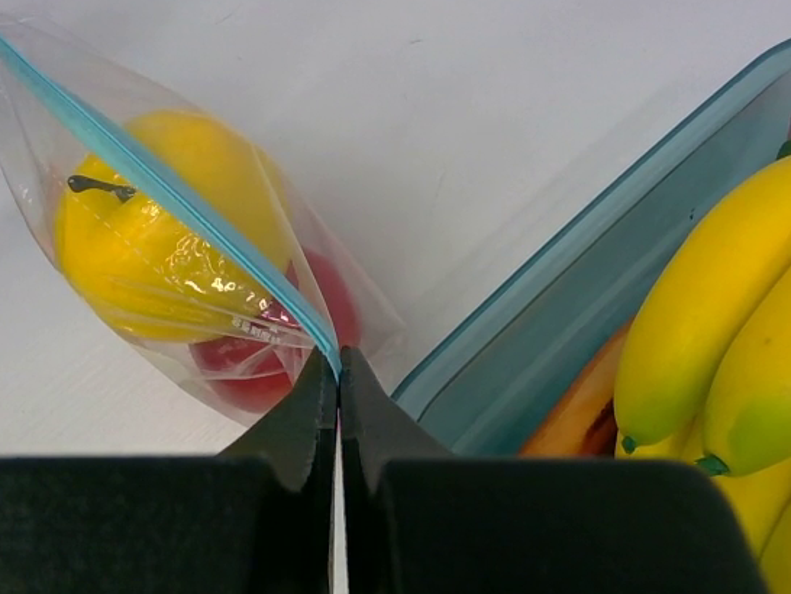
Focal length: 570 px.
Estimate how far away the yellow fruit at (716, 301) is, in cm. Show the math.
True span ≈ 3.2 cm
Edges: (665, 269), (745, 320)
Span in the image = √((745 - 665)² + (320 - 269)²) = 95 px
Distance = focal length · true span / span in the image = 570 · 3.2 / 95 = 19.2 cm
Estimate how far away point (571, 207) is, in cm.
33.8
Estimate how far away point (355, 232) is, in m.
0.351
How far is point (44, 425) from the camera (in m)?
0.328
